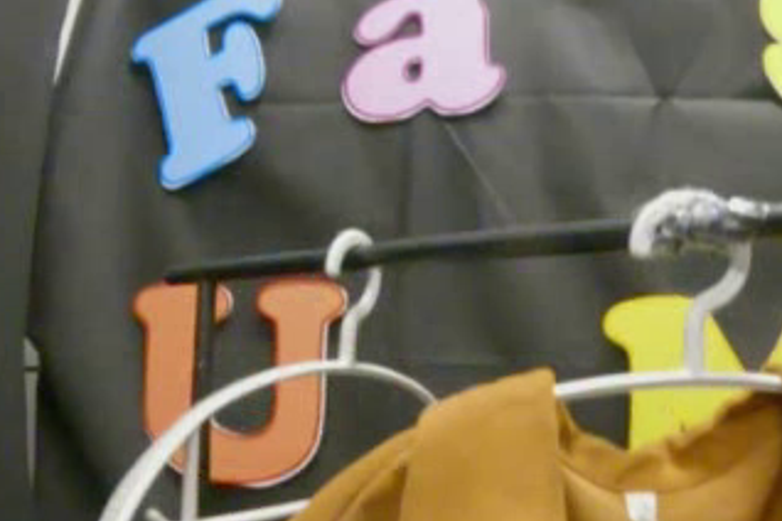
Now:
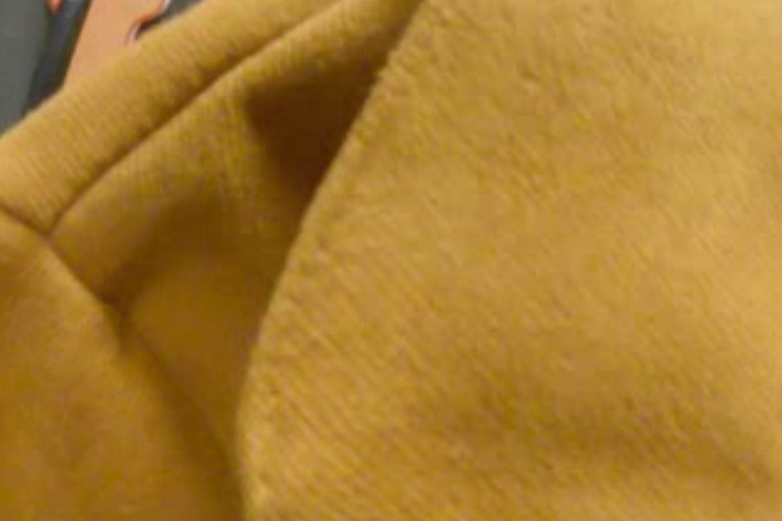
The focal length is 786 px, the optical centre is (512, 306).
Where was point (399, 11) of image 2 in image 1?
[401, 474]
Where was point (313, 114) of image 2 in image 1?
[387, 505]
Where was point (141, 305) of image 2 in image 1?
out of view
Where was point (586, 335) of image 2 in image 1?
out of view
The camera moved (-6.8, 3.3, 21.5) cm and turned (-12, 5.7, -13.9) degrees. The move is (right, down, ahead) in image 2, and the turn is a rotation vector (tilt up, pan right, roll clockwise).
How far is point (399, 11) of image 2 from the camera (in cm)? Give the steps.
Same point in image 1: (401, 474)
Lens distortion: too large to triangulate
Depth by eye ≈ 8.1 cm
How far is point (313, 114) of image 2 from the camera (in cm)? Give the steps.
Same point in image 1: (387, 505)
Lens distortion: too large to triangulate
Depth by eye ≈ 8.5 cm
